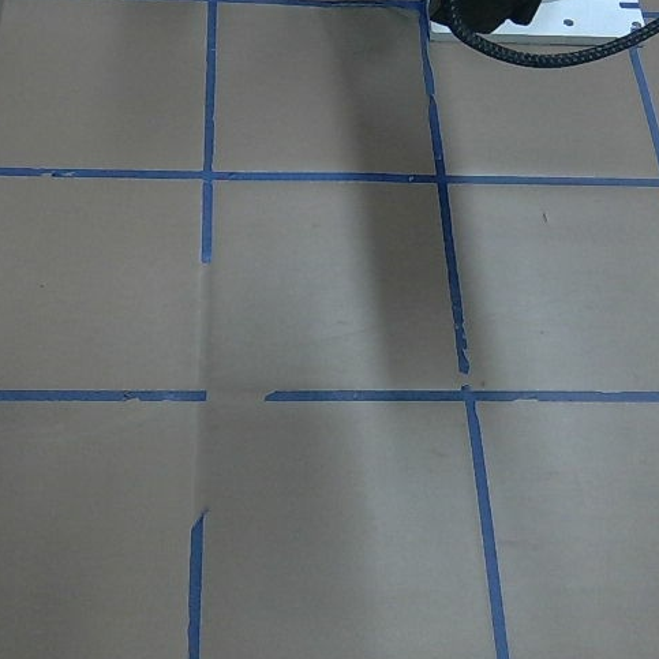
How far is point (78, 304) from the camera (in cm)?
90.0
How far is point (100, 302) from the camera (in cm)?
89.5
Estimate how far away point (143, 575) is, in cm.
77.2
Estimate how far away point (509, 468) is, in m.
0.831
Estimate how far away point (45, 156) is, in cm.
97.5
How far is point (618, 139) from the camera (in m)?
1.018
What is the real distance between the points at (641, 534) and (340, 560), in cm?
25.9
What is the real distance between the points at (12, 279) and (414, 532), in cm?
43.6
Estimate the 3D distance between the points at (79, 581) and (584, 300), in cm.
52.5
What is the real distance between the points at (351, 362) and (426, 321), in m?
0.087
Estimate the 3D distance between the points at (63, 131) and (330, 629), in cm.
55.4
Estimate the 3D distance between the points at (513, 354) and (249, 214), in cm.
28.8
